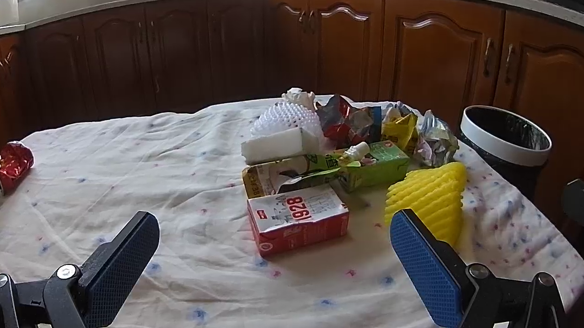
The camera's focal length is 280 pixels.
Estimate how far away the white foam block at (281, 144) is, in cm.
32.1
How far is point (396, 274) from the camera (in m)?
0.198
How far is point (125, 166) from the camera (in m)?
0.359
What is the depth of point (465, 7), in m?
0.619
